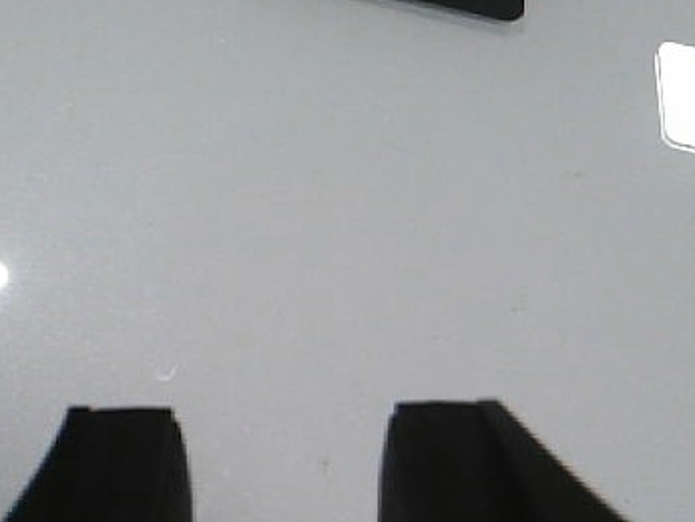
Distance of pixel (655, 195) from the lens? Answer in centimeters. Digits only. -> 45.3
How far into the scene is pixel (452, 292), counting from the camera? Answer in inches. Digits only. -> 15.8
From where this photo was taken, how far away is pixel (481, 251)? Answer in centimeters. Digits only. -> 41.5
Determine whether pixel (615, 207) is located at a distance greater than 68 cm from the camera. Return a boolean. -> False
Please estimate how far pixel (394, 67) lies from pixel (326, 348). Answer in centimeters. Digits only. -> 15.9
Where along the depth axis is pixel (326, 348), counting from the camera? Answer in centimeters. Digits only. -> 37.4
